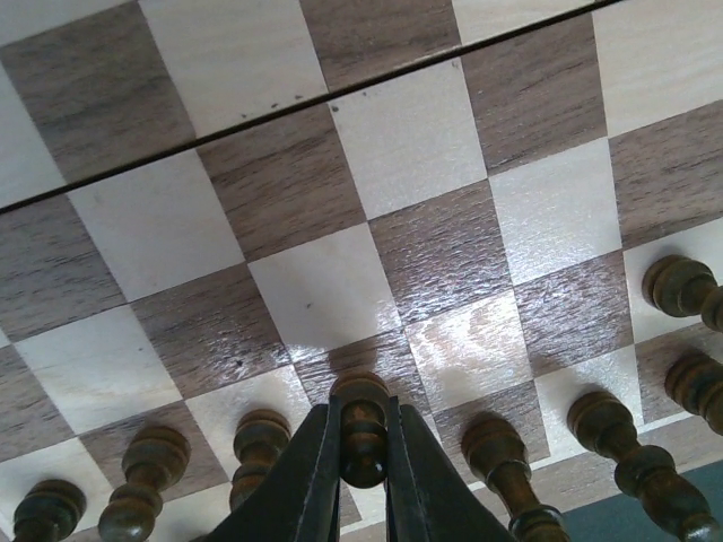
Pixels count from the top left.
Relative to the camera, the dark pawn located at (362, 408) sits at a depth of 9.6 cm.
The distance between the camera and the board located at (373, 169) comes out to 10.2 cm.
The tiny wooden chessmen located at (156, 457) lies at roughly 11.1 cm from the camera.
The distance between the lens and the spot at (188, 376) is 11.5 cm.
